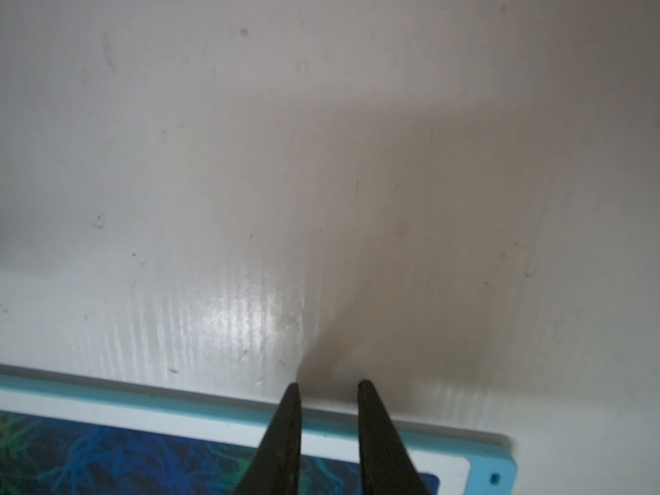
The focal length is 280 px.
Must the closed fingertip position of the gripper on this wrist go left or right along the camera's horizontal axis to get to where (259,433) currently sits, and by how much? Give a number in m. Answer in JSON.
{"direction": "left", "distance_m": 0.022}

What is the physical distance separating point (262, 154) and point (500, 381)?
0.327 feet

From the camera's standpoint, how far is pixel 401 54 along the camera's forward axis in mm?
71

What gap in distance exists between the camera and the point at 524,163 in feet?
0.250

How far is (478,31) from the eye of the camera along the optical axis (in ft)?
0.227

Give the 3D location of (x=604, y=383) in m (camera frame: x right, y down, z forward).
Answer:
(0.087, 0.040, 0.091)

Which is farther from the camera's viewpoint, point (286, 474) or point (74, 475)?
point (74, 475)

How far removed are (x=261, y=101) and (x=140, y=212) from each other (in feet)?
0.158

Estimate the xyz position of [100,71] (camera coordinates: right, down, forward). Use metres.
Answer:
(-0.063, -0.045, 0.073)

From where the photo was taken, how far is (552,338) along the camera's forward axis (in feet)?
0.288

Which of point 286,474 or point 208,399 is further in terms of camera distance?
point 208,399

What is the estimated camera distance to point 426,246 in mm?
82

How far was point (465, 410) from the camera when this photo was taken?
94mm

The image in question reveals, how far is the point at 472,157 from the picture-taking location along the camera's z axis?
0.076 meters

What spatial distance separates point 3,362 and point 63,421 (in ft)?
0.095

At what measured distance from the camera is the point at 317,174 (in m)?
0.078

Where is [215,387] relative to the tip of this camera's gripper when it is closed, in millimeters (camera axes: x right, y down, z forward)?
(-37, -4, 0)

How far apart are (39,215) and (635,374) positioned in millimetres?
192

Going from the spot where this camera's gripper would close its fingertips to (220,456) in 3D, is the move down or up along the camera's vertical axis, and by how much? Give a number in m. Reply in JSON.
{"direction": "down", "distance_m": 0.021}

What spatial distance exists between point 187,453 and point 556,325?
131mm

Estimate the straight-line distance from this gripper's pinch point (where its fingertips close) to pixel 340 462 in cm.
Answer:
2.2

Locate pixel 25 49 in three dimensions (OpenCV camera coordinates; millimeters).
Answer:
(-83, -50, 72)

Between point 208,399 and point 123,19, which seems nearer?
point 123,19

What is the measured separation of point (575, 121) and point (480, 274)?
0.142 feet

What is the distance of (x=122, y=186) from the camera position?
8.0 cm
